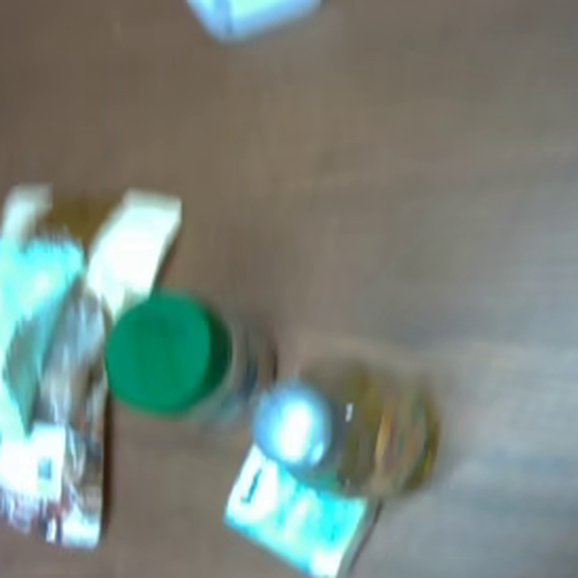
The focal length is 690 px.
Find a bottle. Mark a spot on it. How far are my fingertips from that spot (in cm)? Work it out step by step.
Where the fingertips would meet: pixel (349, 543), depth: about 9.5 cm
Bottle: pixel (190, 365), depth: about 35.0 cm
Ahead = object depth - fingertip depth = 35.0 - 9.5 = 25.5 cm
Right of the fingertips: about -8.1 cm
Down from the fingertips: about 0.3 cm
Total distance = sqrt(ahead^2 + right^2 + down^2) = sqrt(25.5^2 + (-8.1)^2 + 0.3^2) = 26.8 cm
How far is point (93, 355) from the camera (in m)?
0.446
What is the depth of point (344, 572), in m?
0.381
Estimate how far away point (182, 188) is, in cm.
47.8
